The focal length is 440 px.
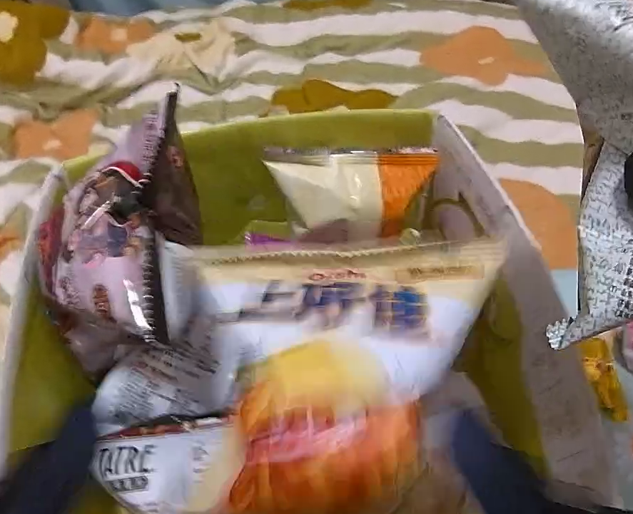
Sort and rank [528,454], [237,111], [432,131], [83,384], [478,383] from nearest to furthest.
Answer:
[528,454] → [83,384] → [478,383] → [432,131] → [237,111]

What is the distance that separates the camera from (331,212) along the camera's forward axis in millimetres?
244

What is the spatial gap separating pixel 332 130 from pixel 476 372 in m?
0.169

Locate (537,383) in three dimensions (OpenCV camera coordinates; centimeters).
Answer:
(10.9, 5.9, 18.8)

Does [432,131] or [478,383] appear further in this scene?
[432,131]

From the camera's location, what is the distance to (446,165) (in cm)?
26.4

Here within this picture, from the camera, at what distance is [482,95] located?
76.4cm

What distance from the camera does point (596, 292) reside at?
0.378 ft

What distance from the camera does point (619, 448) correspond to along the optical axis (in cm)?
24.5

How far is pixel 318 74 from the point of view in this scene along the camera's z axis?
81.8 cm

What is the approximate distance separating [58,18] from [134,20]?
0.790ft

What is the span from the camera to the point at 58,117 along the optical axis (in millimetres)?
801

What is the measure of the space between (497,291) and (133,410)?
20.1 cm

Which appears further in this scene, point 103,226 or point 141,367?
point 141,367

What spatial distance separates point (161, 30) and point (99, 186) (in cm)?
97.0

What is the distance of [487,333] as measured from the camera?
0.767 ft

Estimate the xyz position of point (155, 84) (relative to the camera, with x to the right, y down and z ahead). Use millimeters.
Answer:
(-325, -363, 818)
